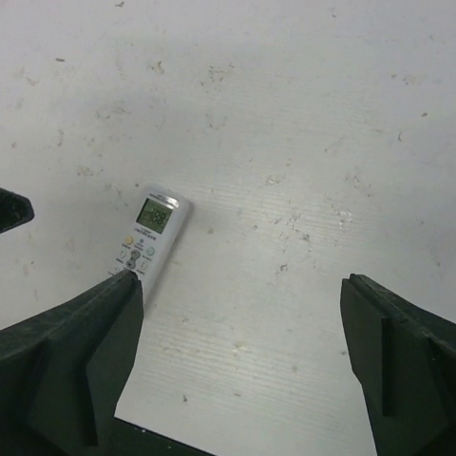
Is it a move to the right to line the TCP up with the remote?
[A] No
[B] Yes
A
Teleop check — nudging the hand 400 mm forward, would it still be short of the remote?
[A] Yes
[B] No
B
